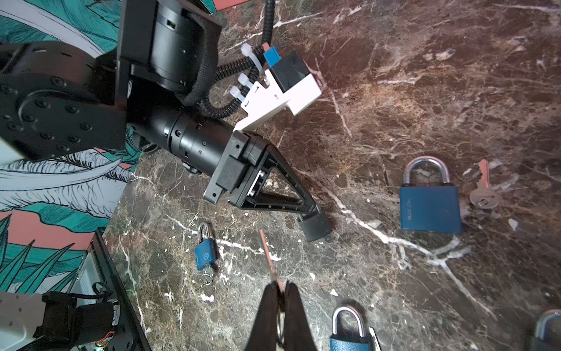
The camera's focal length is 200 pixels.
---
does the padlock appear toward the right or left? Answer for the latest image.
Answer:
right
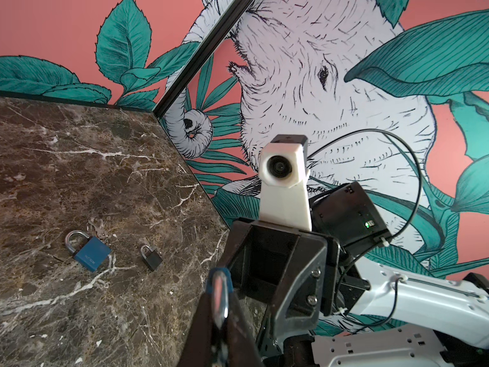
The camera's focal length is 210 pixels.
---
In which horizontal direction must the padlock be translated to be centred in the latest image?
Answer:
right
